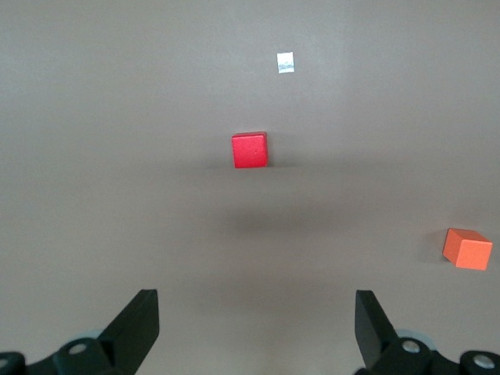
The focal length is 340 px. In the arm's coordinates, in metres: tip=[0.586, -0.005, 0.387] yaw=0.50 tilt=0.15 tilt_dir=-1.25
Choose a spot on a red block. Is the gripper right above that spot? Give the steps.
Red block: pixel (250, 150)
Going straight down, the gripper lands at: (279, 154)
Gap right in the image ≈ -0.041 m
Gap up in the image ≈ 0.014 m
Image right, in the arm's axes = (cos(yaw), sin(yaw)) = (cos(0.50), sin(0.50)) = (0.878, 0.479)
Image up, in the arm's axes = (-sin(yaw), cos(yaw)) = (-0.479, 0.878)
Move = gap right · image right + gap up · image up = -0.041 · (0.878, 0.479) + 0.014 · (-0.479, 0.878) = (-0.043, -0.007) m
Target = tip + move = (0.586, -0.005) + (-0.043, -0.007) = (0.543, -0.012) m
Length of the move = √((-0.043)² + (-0.007)²) = 0.044 m
Lined up (within 0.02 m)? 0.044 ≥ 0.02, so no
